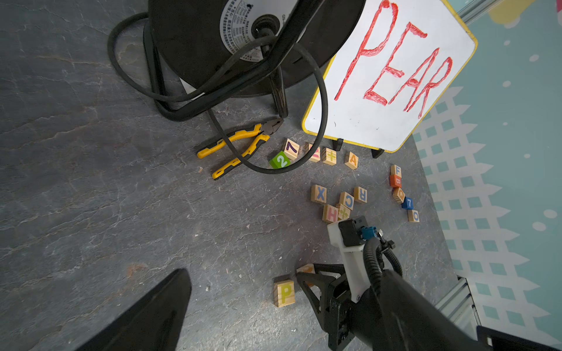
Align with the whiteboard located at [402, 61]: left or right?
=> Right.
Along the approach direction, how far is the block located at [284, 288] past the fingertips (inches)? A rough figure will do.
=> Approximately 5 in.
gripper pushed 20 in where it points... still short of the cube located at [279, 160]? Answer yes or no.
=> no
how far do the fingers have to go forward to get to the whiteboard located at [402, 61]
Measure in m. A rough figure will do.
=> 0.36 m ahead.
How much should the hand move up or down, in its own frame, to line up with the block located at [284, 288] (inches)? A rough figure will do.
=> Move the gripper 8 in down.
